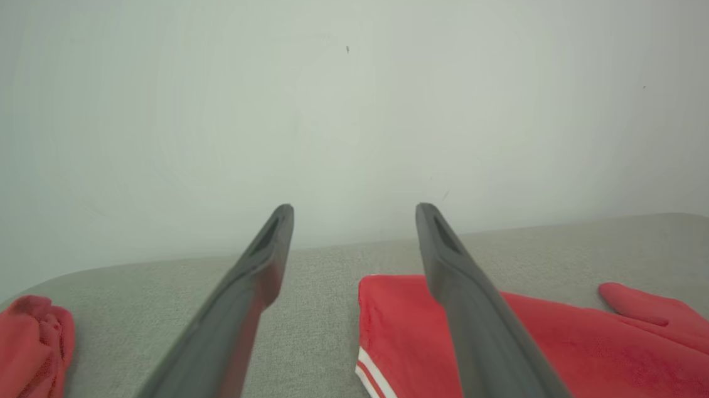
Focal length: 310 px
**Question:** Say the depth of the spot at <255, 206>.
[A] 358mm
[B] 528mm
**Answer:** B

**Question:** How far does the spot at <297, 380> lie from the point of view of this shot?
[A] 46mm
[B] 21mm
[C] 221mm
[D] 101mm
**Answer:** C

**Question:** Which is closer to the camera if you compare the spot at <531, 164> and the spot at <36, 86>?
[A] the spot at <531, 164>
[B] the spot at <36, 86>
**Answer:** B

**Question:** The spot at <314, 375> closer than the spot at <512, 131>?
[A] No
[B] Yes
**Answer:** B

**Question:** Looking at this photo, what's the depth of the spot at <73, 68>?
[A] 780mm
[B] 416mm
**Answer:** B

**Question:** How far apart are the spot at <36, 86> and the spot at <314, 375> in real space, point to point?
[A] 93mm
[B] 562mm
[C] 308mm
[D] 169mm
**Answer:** B

